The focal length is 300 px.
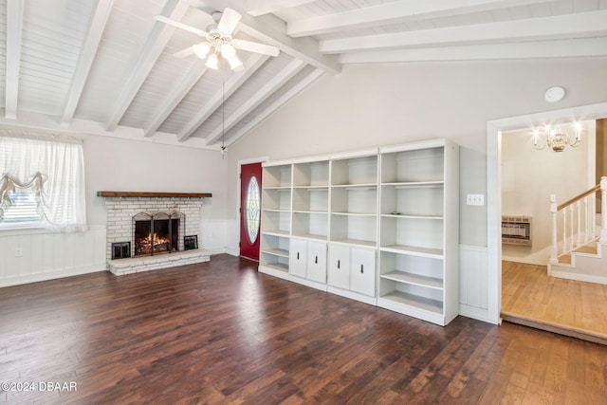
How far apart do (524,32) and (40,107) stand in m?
6.49

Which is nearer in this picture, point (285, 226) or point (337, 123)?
point (337, 123)

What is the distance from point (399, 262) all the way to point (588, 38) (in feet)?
9.66

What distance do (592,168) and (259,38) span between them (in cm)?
626

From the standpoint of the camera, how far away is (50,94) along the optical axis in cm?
438

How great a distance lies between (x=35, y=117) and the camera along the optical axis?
15.5 feet

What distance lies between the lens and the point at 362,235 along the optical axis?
4406 millimetres

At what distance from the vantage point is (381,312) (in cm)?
351

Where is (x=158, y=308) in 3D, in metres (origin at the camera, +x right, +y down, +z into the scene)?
(-1.74, 1.28, 3.56)

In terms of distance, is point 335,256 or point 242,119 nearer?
point 335,256

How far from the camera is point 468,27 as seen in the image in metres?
3.03

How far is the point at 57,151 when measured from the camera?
483cm

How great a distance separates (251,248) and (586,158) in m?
6.66

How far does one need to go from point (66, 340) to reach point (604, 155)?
8.86 m

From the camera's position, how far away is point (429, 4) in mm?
2682

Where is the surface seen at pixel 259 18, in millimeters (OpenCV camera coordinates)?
(-496, -2068, 3322)

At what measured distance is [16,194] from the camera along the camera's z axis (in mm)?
4531

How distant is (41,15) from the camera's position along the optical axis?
3084 mm

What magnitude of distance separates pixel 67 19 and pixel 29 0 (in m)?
0.31

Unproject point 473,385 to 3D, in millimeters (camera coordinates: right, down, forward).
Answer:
(1234, 1327, 2143)

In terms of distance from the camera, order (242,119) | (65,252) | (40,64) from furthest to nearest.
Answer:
1. (242,119)
2. (65,252)
3. (40,64)

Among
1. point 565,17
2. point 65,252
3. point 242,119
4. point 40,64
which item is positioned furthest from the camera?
point 242,119

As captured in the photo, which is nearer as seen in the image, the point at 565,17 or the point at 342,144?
the point at 565,17
